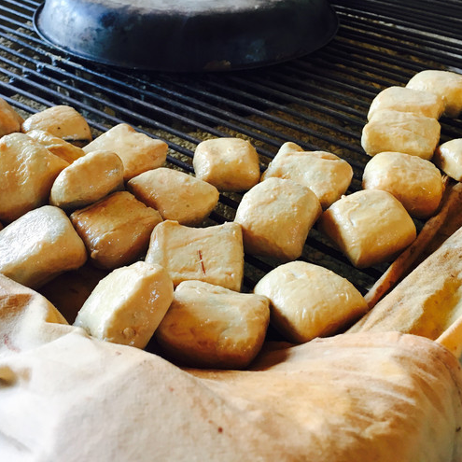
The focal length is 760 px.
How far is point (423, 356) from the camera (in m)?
0.25
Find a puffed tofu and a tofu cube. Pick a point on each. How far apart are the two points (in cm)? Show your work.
Puffed tofu: at (309, 301), depth ≈ 29.6 cm
Tofu cube: at (213, 326), depth ≈ 28.0 cm
Offset across the image ≈ 3.8 cm
Depth offset = 29.6 - 28.0 = 1.6 cm
Straight-line distance = √(offset across the image² + depth offset²) = √(3.8² + 1.6²) = 4.1 cm
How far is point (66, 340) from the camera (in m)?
0.25
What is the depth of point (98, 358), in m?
0.24
